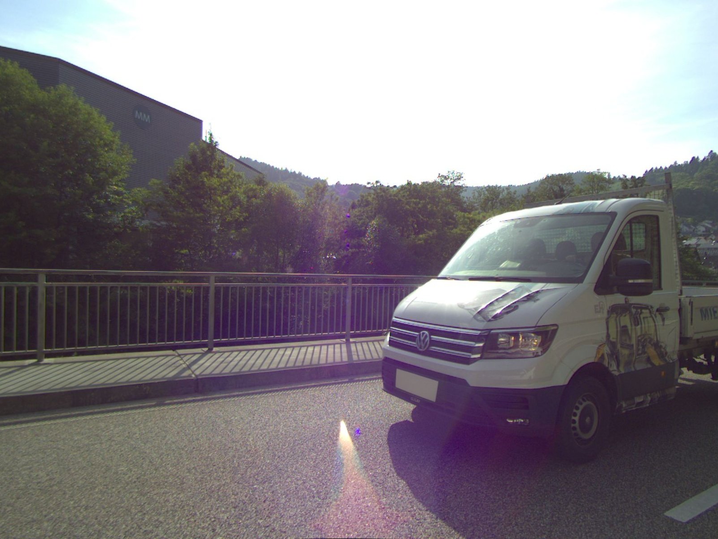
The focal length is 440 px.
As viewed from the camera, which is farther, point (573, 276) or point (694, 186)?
point (694, 186)

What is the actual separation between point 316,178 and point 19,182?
1800cm

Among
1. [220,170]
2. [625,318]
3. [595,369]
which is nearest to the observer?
[595,369]

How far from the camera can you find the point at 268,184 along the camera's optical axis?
32.9 meters

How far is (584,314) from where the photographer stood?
157 inches

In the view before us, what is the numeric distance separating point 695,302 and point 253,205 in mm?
30776

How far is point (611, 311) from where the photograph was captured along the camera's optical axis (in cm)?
401

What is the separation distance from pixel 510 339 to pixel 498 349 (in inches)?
5.7

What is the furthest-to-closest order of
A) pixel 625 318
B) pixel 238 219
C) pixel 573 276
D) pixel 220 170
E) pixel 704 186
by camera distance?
pixel 238 219, pixel 220 170, pixel 704 186, pixel 573 276, pixel 625 318

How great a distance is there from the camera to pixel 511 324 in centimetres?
441

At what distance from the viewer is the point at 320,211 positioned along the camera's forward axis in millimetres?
31352

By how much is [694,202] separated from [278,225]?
26.8 metres

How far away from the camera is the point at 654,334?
434cm

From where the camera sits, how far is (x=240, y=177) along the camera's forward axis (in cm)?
3542

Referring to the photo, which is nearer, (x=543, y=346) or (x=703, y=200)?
(x=543, y=346)

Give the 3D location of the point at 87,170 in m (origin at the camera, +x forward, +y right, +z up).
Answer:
(25.63, -16.03, 5.62)

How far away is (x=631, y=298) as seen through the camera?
4142 mm

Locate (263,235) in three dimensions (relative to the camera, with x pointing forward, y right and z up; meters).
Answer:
(31.39, -6.85, 2.36)

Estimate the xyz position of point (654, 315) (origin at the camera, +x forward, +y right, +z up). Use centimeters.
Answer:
(435, 285, -42)

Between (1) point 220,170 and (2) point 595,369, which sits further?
(1) point 220,170

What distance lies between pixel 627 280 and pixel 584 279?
355 mm

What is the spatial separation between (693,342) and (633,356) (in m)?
1.14

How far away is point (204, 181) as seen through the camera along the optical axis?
96.4 feet
